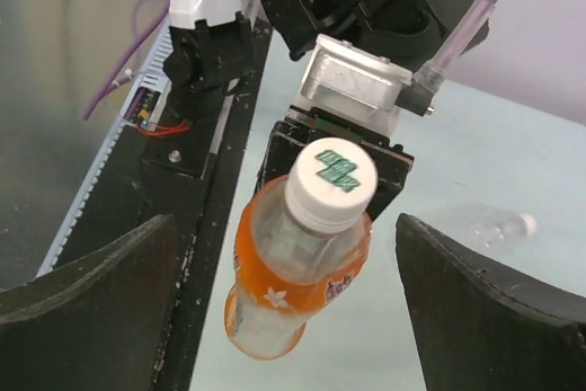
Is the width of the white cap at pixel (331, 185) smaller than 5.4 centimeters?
Yes.
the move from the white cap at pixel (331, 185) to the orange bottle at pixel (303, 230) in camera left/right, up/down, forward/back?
Left: 0.9 centimeters; down: 1.7 centimeters; forward: 1.0 centimeters.
